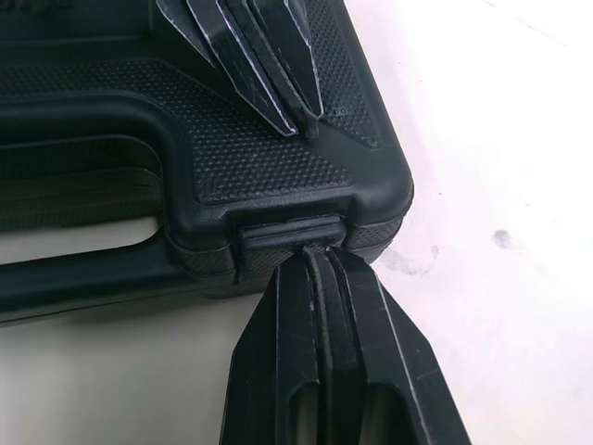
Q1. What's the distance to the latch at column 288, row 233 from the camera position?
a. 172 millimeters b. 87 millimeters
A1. b

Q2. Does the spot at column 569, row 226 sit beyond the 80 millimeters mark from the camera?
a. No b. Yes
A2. b

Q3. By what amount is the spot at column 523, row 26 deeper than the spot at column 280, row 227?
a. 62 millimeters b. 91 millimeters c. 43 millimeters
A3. b

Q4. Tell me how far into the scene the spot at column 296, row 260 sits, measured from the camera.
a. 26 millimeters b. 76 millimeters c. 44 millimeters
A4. b

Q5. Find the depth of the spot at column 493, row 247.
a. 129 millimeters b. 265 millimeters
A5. a

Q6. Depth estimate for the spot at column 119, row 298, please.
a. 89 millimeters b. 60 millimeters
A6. a

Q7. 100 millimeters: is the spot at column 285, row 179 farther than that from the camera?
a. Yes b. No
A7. b

